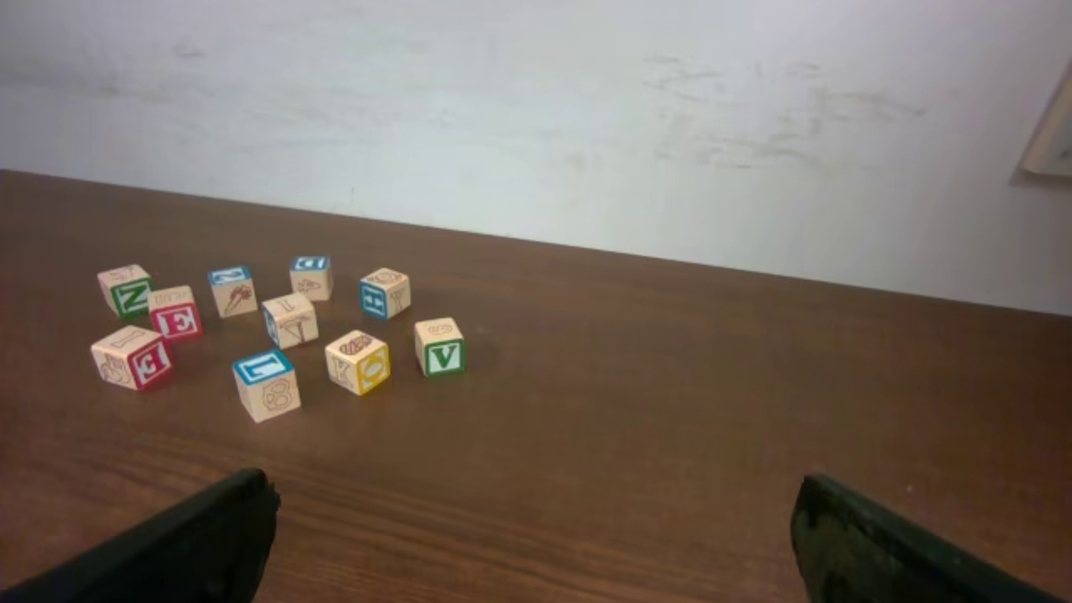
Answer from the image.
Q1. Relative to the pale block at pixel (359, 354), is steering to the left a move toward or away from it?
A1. toward

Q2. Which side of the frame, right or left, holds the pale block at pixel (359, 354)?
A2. left

